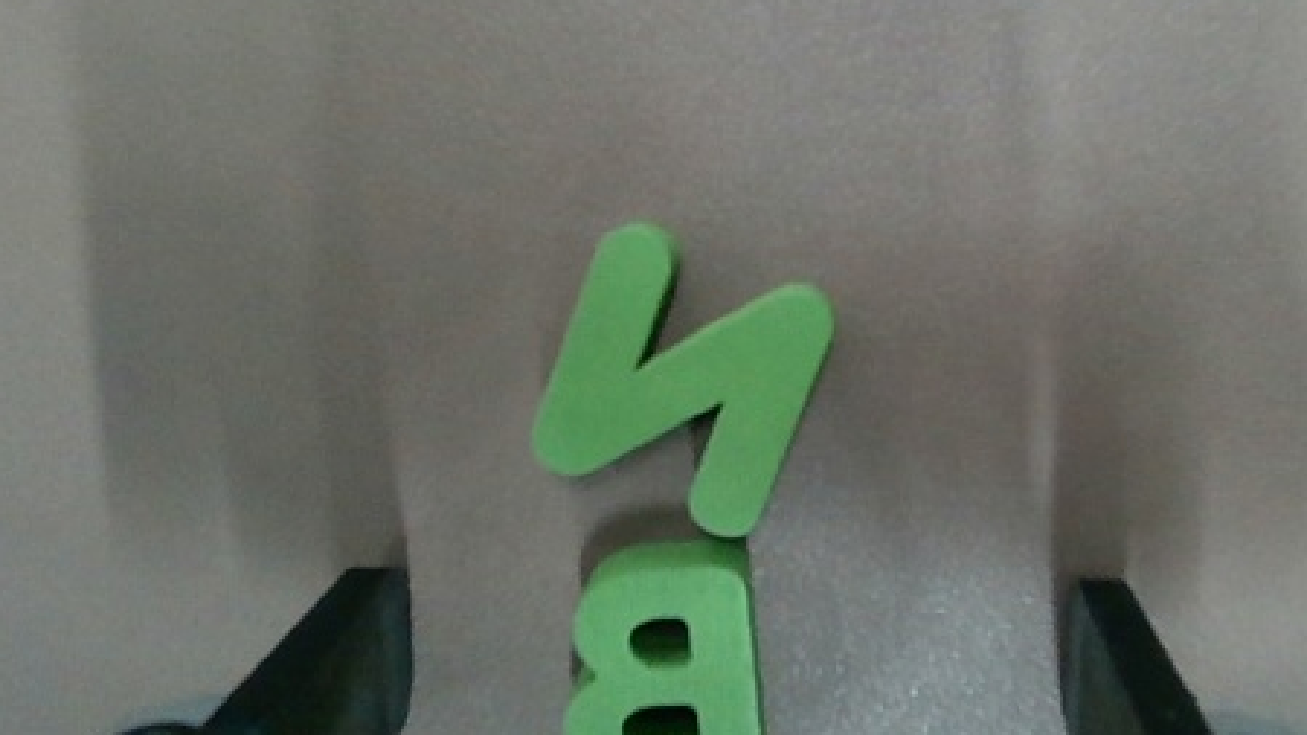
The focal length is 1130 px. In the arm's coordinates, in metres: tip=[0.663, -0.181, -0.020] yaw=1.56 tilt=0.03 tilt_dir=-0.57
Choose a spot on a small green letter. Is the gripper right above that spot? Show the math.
Small green letter: pixel (663, 724)
Spot straight below the gripper: (740, 632)
Error right in the image: about -0.008 m
Error up in the image: about -0.002 m
Image right, in the arm's axes = (cos(yaw), sin(yaw)) = (cos(1.56), sin(1.56)) = (0.011, 1.000)
Image up, in the arm's axes = (-sin(yaw), cos(yaw)) = (-1.000, 0.011)
Move = error right * image right + error up * image up = -0.008 * (0.011, 1.000) + (-0.002) * (-1.000, 0.011) = (0.002, -0.008) m
Goal = tip + move = (0.663, -0.181) + (0.002, -0.008) = (0.665, -0.189) m
Length of the move = sqrt(0.002^2 + (-0.008)^2) = 0.008 m
Lined up (within 0.02 m)? 0.008 < 0.02, so yes
